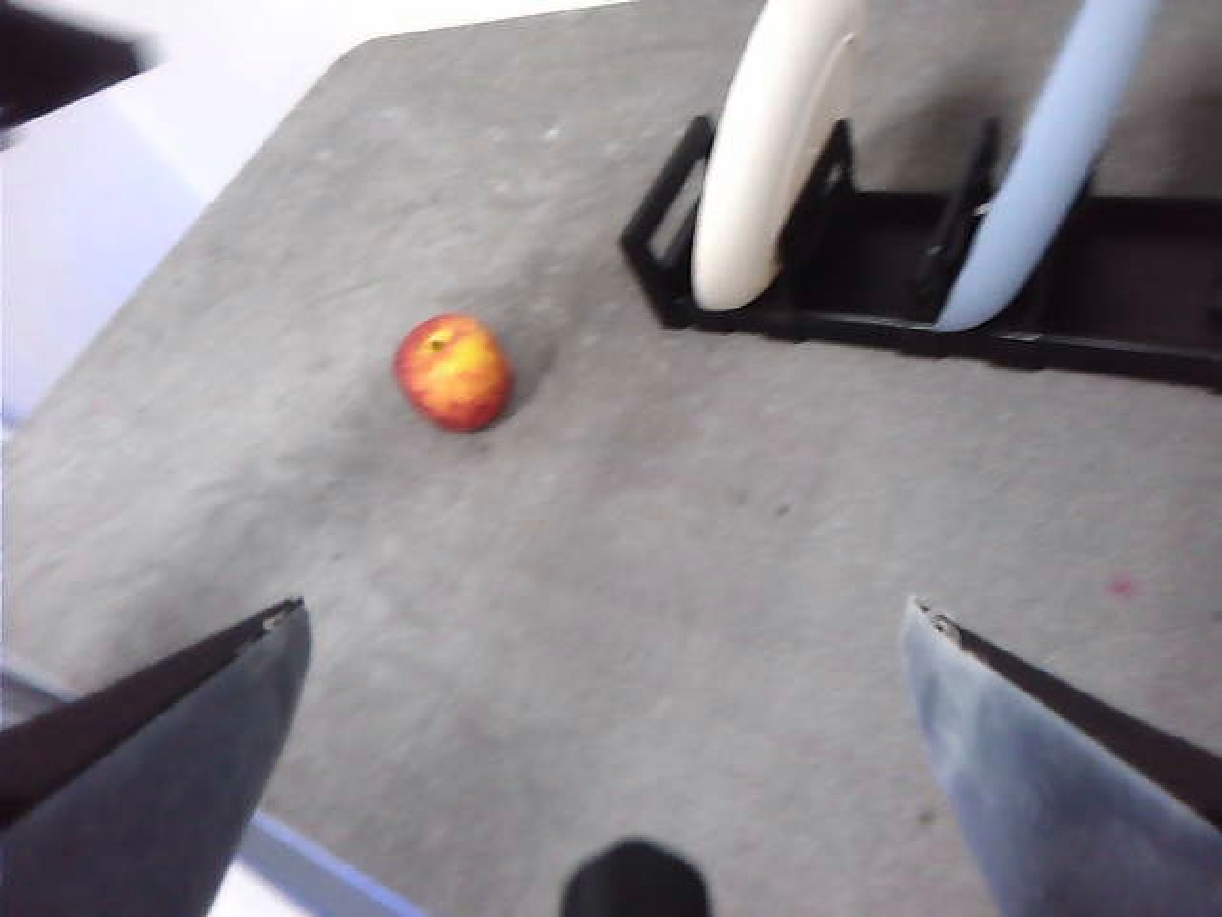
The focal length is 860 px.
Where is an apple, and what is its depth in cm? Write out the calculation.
Position in the image: (455, 373)
Edge pixels: (422, 324), (489, 425)
Span in the image = √((489 - 422)² + (425 - 324)²) = 121 px
Actual span ≈ 8.0 cm
Distance = focal length × actual span / span in the image = 860 × 8.0 / 121 = 56.9 cm
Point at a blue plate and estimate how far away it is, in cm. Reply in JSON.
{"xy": [1041, 161], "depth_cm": 32.6}
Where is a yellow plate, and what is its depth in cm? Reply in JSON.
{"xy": [774, 155], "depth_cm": 40.9}
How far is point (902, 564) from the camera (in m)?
0.420
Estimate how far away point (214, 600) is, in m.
0.590
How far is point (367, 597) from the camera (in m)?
0.539
